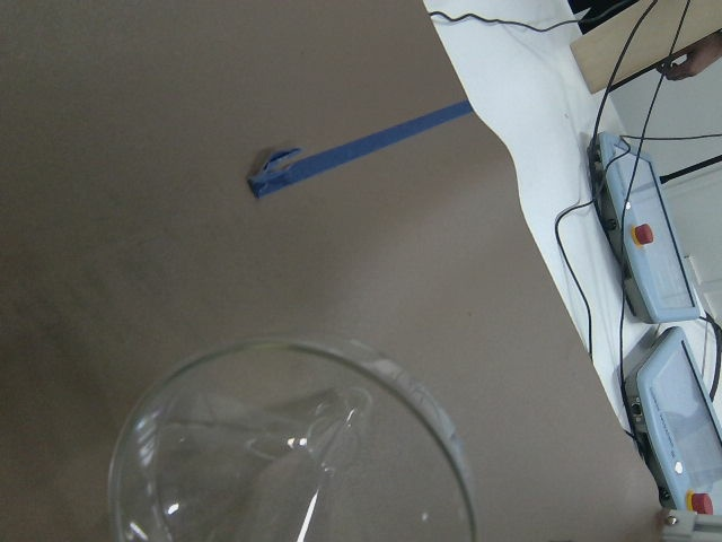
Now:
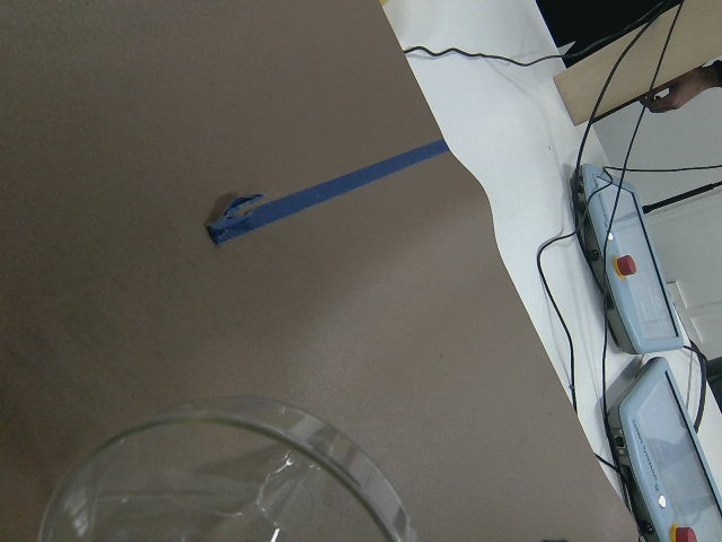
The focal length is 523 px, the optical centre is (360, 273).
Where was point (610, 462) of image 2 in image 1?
[627, 429]
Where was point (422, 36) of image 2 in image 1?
[439, 2]
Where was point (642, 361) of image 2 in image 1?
[658, 331]
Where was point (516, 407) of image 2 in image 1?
[542, 365]
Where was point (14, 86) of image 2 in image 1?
[62, 38]
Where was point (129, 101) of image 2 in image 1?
[170, 55]
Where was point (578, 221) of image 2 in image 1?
[595, 190]
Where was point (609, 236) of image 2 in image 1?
[627, 205]
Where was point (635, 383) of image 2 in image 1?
[652, 352]
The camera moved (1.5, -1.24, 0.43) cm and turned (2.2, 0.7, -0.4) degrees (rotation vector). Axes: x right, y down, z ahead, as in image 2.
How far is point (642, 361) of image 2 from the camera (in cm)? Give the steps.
Match in image 1: (658, 331)
Lens distortion: small
Without the rotation = (658, 331) rotated by (-2.2, -0.7, 0.4) degrees = (651, 353)
Shift in x = 651 - 642 = 9 px, too small to triangulate
Depth ≈ 81.4 cm
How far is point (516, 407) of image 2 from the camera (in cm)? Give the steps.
Match in image 1: (542, 365)
Lens distortion: small
Without the rotation = (542, 365) rotated by (-2.2, -0.7, 0.4) degrees = (535, 387)
Shift in y = 387 - 407 = -20 px
Pixels from centre = 387 - 273 = 114 px
Depth = (focal length * move down - pixels from centre * move ahead) / shift = (523 * (-1.24) - 114 * 0.43) / (-20) = (-648.52 - 49.02) / (-20) = -697.54 / (-20) = 34.9 cm
